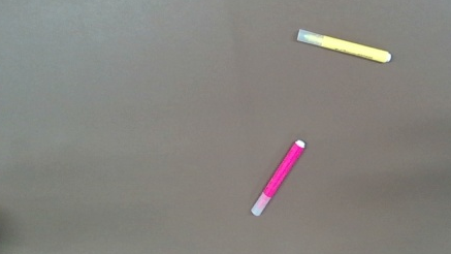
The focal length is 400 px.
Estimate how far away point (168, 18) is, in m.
0.556
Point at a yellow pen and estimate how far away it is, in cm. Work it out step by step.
Position in the image: (307, 37)
Endpoints: (298, 34), (390, 58)
Span in the image = sqrt((390 - 298)^2 + (58 - 34)^2) = 95 px
True span: about 13.3 cm
Distance from the camera = focal length * true span / span in the image = 400 * 13.3 / 95 = 56.0 cm
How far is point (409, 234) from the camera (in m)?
0.627
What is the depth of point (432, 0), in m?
0.548
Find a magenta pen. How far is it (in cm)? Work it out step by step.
Position in the image: (297, 147)
Endpoints: (253, 214), (302, 140)
Span in the image = sqrt((302 - 253)^2 + (214 - 140)^2) = 89 px
True span: about 14.0 cm
Distance from the camera = focal length * true span / span in the image = 400 * 14.0 / 89 = 62.9 cm
